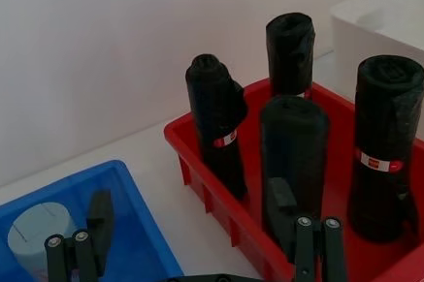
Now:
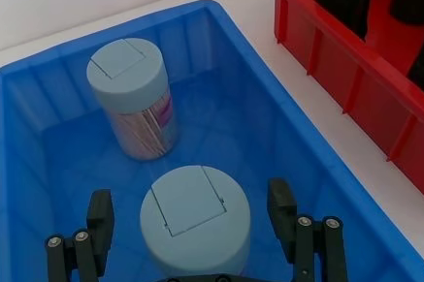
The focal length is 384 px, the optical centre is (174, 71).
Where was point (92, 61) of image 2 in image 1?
[14, 226]
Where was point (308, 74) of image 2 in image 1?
[207, 211]
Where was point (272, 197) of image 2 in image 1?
on the gripper
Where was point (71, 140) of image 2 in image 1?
out of view
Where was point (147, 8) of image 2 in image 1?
[81, 158]
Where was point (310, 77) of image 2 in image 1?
[210, 214]
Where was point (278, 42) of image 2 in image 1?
[185, 183]
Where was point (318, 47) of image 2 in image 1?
[207, 192]
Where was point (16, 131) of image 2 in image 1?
out of view
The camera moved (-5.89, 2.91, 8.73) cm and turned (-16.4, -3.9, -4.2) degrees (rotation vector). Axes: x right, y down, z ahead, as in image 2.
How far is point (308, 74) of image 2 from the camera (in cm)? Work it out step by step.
In image 1: (207, 211)
Lens distortion: small
Corrected for the turn = (207, 211) rotated by (16.4, 3.9, 4.2) degrees = (225, 99)
Shift in x = 225 - 308 = -83 px
Pixels from centre = 225 - 174 = 51 px
Depth = (focal length * move right - pixels from centre * move ahead) / shift = (384 * (-5.89) - 51 * 8.73) / (-83) = (-2261.76 - 445.23) / (-83) = -2706.99 / (-83) = 32.6 cm
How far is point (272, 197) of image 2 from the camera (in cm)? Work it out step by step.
In image 1: it moves with the camera, so can't triangulate
Estimated depth ≈ 16.9 cm
